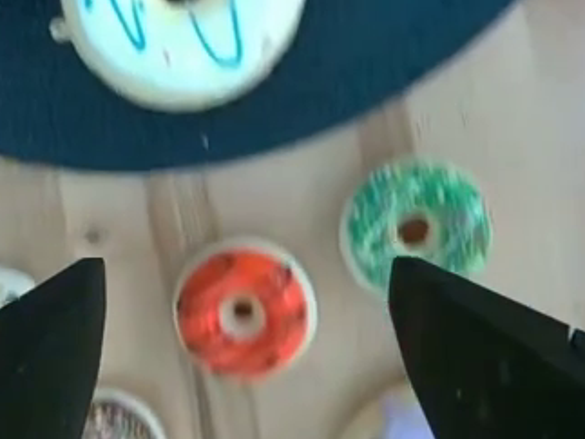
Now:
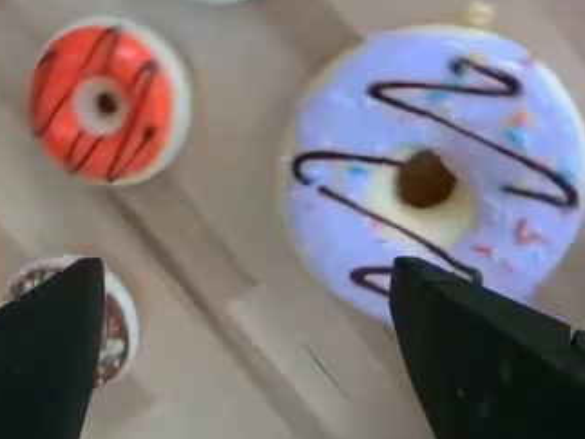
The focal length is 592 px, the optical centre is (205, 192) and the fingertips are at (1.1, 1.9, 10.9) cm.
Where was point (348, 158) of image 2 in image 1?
out of view
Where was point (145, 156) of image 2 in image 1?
[254, 372]
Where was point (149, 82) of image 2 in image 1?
[292, 325]
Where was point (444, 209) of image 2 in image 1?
out of view
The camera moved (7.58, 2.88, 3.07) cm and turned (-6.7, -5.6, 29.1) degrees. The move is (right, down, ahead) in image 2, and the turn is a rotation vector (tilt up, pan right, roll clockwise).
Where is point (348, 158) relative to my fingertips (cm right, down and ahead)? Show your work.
In image 1: out of view, so can't triangulate
Depth by eye ≈ 15.2 cm
Right of the camera = (x - centre x) * depth / focal length = (348 - 205) * 15.2 / 592 = 3.7 cm
Down from the camera = (y - centre y) * depth / focal length = (158 - 192) * 15.2 / 592 = -0.9 cm
From the fingertips = (right, down, depth) - fingertips = (3.7, -0.9, 15.2) - (1.1, 1.9, 10.9) = (2.6, -2.8, 4.3) cm
Would closing now pinch that exact spot? no
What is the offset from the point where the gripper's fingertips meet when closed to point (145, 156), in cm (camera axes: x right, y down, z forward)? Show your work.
In image 1: (254, 372)
Lens distortion: small
Corrected for the turn = (254, 372) rotated by (6.7, 5.6, -29.1) degrees = (373, 244)
Shift in x = 373 - 145 = 228 px
Pixels from centre = 373 - 205 = 168 px
Depth = (focal length * move right - pixels from centre * move ahead) / shift = (592 * 7.58 - 168 * 3.07) / 228 = (4487.36 - 515.76) / 228 = 3971.6 / 228 = 17.4 cm
Right of the camera = (x - centre x) * depth / focal length = (145 - 205) * 17.4 / 592 = -1.8 cm
Down from the camera = (y - centre y) * depth / focal length = (156 - 192) * 17.4 / 592 = -1.1 cm
From the fingertips = (right, down, depth) - fingertips = (-1.8, -1.1, 17.4) - (1.1, 1.9, 10.9) = (-2.9, -3.0, 6.5) cm
Would closing now pinch that exact spot? no
